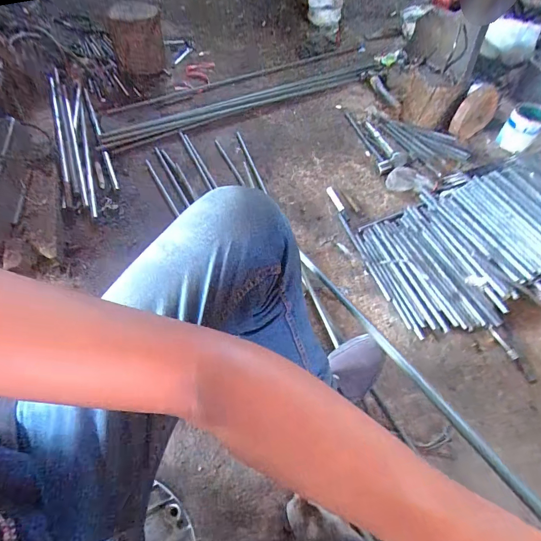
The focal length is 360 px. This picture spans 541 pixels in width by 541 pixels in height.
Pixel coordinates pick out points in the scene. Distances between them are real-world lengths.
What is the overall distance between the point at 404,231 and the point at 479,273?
8.72 inches

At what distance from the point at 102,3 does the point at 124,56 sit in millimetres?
236

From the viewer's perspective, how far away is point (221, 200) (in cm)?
40.1

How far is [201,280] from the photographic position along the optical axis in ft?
1.258

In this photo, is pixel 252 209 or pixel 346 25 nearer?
pixel 252 209

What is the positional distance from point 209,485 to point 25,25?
1.615 m

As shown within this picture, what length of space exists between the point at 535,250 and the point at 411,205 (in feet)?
1.110

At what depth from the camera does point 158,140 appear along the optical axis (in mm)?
1292

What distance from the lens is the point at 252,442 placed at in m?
0.243

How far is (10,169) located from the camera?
1022 mm

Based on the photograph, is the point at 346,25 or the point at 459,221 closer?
the point at 459,221

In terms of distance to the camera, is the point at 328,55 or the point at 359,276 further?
the point at 328,55

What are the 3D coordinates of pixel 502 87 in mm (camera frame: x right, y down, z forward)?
(927, -732, 1434)

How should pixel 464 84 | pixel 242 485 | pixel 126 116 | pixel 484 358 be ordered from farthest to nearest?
pixel 126 116 → pixel 464 84 → pixel 484 358 → pixel 242 485

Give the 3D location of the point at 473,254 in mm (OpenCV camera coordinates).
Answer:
(542, -42, 963)

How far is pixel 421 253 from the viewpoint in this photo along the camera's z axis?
0.983 metres

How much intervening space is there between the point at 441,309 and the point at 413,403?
9.73 inches

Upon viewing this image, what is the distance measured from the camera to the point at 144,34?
166.5 centimetres

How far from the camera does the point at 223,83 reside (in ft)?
4.969

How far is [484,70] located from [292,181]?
3.035ft

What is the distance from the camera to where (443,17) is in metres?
1.156

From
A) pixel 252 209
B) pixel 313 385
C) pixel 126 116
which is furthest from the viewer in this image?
pixel 126 116

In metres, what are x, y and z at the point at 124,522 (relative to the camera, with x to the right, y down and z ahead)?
(-0.140, 0.241, 0.346)
